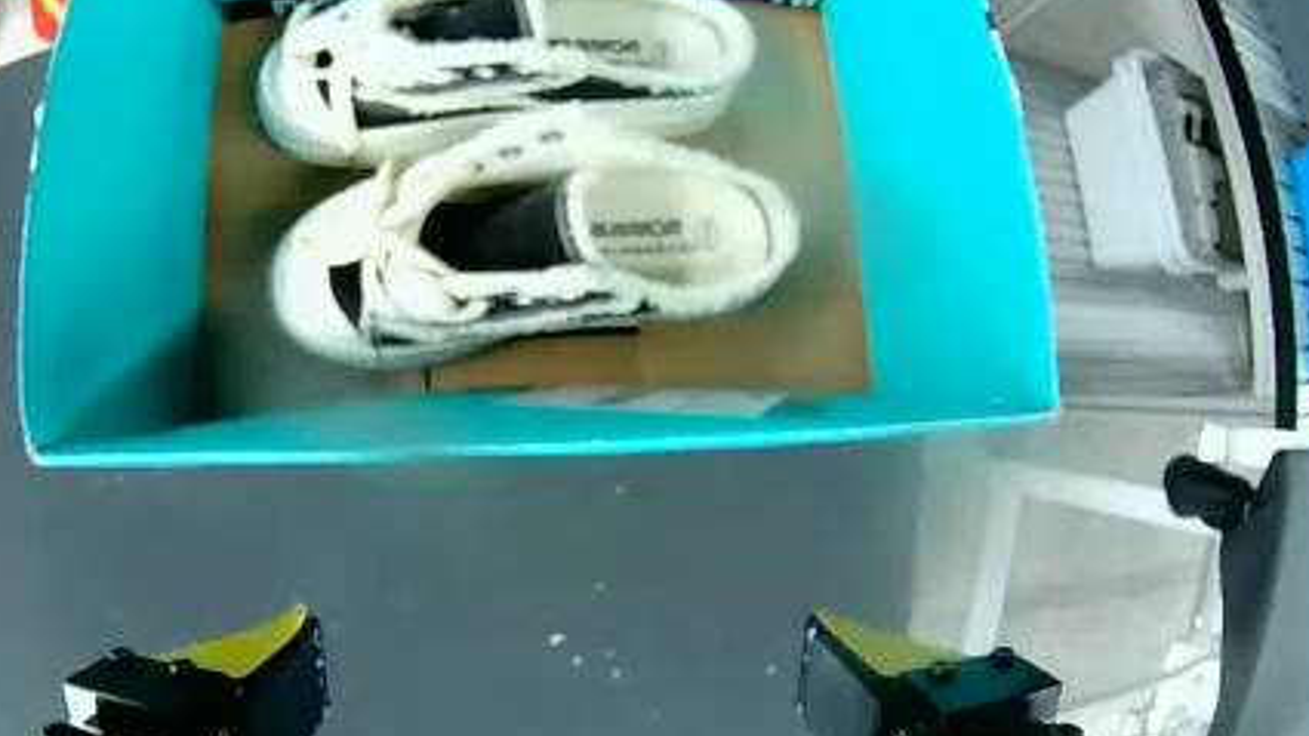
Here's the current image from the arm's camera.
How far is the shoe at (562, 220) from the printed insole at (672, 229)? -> Roughly 8.2 centimetres.
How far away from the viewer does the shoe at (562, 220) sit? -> Roughly 25.5 centimetres.
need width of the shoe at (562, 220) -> Roughly 8.9 centimetres.
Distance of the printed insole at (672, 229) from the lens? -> Roughly 31.5 centimetres.
